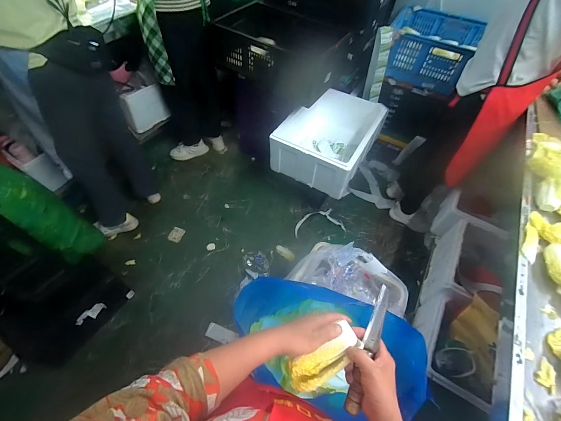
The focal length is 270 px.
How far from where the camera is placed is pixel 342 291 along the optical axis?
110.4 cm

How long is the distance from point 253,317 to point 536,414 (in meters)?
0.618

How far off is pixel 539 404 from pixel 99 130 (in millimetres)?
1636

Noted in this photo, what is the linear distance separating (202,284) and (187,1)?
131.6 cm

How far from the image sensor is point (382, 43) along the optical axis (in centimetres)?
129.9

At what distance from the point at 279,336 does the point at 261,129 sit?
1.456 meters

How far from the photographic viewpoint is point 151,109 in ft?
5.179

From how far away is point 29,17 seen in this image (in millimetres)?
771

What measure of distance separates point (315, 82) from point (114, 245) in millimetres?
1377

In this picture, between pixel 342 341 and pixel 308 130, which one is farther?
pixel 308 130

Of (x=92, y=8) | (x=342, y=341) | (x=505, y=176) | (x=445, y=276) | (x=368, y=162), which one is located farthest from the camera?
(x=368, y=162)

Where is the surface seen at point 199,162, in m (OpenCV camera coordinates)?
(-0.558, -0.331, 1.837)

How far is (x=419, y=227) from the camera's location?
5.139 feet

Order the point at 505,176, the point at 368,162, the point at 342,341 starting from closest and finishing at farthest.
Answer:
the point at 342,341
the point at 505,176
the point at 368,162

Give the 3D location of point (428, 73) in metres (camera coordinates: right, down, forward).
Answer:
(0.734, -0.675, 1.318)

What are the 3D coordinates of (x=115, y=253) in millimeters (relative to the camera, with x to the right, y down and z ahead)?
(-883, 233, 1432)

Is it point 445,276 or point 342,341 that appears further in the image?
point 445,276

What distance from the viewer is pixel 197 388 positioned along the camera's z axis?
1.099 ft

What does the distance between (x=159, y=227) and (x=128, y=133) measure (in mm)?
534

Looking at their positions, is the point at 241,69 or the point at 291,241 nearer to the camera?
the point at 241,69

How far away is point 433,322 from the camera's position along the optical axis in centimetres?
93.1

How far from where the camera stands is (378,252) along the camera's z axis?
154.6cm

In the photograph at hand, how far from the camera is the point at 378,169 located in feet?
5.929
